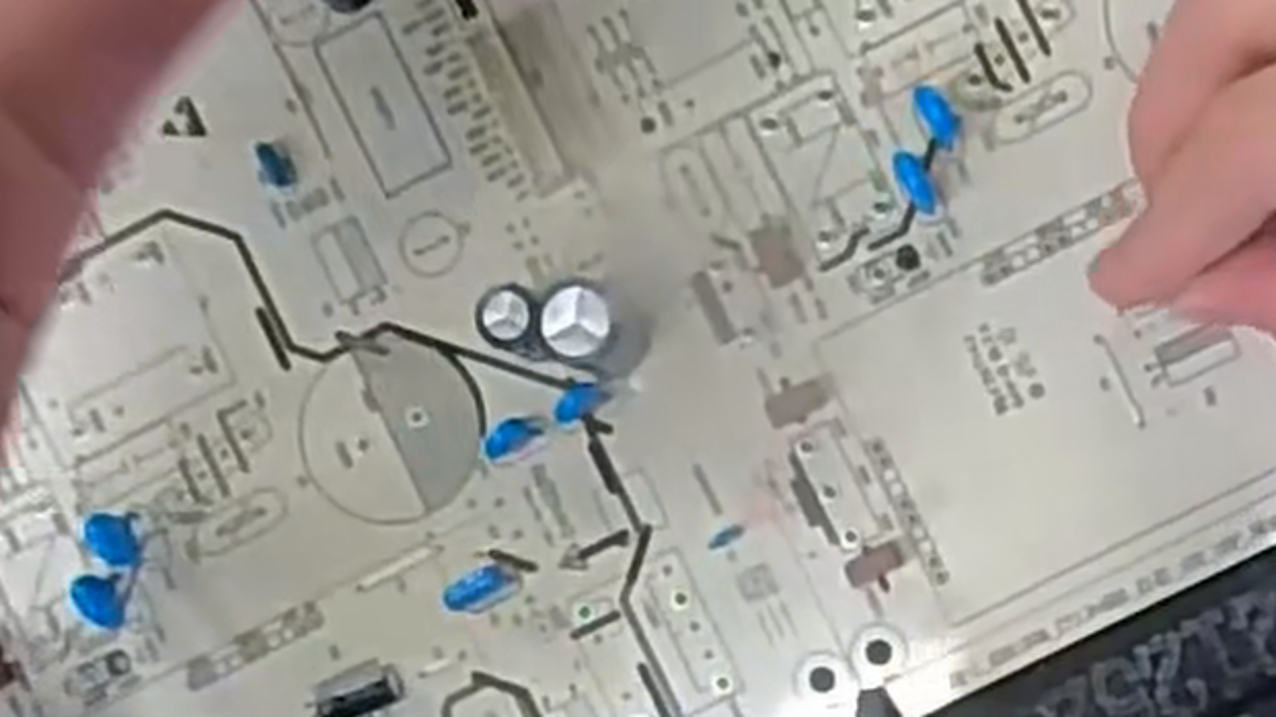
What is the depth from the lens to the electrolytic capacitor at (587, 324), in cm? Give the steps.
Edges: (539, 330), (649, 331)
Actual size across the line of sight ≈ 1.7 cm
Size in the image = √((649 - 539)² + (331 - 330)²) = 110 px
Focal length ≈ 1620 px
Distance from the camera = focal length × actual size / size in the image = 1620 × 1.7 / 110 = 25.0 cm
